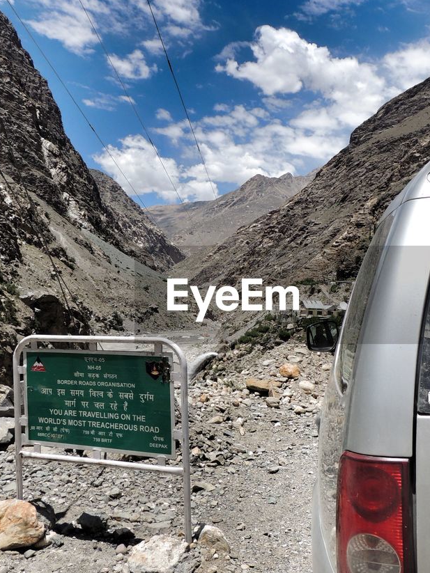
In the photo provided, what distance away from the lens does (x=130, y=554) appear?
12.3ft

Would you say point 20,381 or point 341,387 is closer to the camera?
point 341,387

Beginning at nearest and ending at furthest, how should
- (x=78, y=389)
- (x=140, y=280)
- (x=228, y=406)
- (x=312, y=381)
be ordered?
(x=78, y=389) → (x=228, y=406) → (x=312, y=381) → (x=140, y=280)

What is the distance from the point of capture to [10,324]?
13.6 metres

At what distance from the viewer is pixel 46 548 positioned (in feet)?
13.0

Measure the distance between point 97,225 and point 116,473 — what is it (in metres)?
69.6

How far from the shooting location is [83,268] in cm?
4954

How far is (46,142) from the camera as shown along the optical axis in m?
73.1

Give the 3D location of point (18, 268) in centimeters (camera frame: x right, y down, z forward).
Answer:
(-884, -80, 2276)

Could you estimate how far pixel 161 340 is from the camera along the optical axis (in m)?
3.69

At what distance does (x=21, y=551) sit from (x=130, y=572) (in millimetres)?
961

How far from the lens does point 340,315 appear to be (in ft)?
39.9

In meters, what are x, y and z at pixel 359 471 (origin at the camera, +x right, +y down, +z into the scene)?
(0.39, 0.51, 1.33)

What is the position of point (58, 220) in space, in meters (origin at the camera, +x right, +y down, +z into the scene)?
(-17.67, -7.43, 56.93)

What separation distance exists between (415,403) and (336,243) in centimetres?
4739

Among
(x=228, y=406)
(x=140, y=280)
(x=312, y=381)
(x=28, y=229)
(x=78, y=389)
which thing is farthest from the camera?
(x=140, y=280)

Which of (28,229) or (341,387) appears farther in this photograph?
(28,229)

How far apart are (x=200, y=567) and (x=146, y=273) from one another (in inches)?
2829

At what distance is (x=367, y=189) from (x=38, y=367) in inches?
2353

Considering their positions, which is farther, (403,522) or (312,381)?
(312,381)

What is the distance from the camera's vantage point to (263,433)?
23.7ft

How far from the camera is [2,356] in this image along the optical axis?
38.6 feet

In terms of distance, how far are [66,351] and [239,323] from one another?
28.8 m
